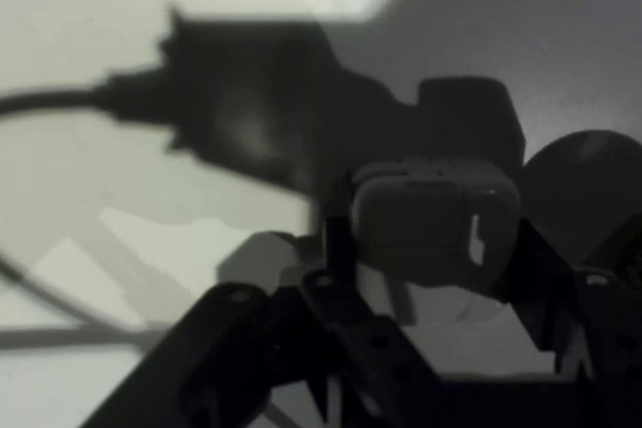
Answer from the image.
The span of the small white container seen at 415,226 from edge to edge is 4.5 centimeters.
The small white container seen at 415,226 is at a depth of 14.7 centimeters.
